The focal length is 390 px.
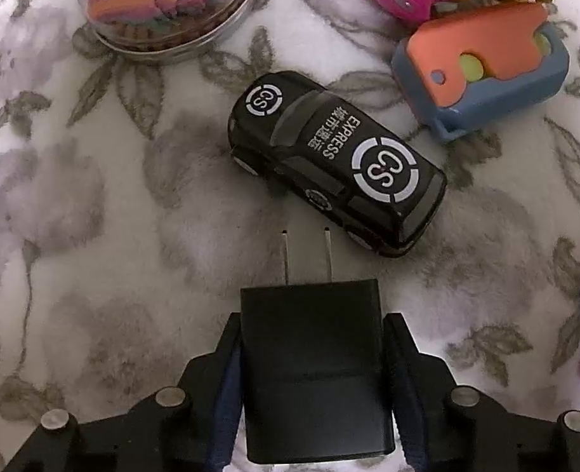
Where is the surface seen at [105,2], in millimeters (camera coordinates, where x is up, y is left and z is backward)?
(71, 58, -94)

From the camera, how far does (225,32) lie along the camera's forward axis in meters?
0.118

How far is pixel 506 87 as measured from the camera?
0.103 metres

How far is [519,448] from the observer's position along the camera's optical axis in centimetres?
5.9

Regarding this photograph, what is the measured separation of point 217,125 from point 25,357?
0.109m

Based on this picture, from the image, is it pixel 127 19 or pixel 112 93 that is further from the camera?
pixel 112 93

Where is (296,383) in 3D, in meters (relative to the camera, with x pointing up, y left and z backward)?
(-0.037, -0.001, -0.095)

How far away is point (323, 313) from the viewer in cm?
10.0

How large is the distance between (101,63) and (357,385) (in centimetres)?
13.4

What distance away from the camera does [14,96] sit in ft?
0.390

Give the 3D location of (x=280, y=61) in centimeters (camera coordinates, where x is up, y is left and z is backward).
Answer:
(5.7, 0.4, -11.9)

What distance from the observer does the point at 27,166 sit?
11.7 centimetres

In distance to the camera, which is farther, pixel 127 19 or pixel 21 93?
pixel 21 93

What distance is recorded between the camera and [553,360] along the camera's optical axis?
0.375ft

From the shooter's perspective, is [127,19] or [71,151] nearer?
[127,19]

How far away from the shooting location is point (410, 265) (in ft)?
0.379

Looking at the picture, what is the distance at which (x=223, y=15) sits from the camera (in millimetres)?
109

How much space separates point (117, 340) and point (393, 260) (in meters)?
0.091

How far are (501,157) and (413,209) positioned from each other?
0.050 meters

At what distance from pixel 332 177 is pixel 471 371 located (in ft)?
0.259

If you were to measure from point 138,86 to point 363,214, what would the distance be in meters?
0.086
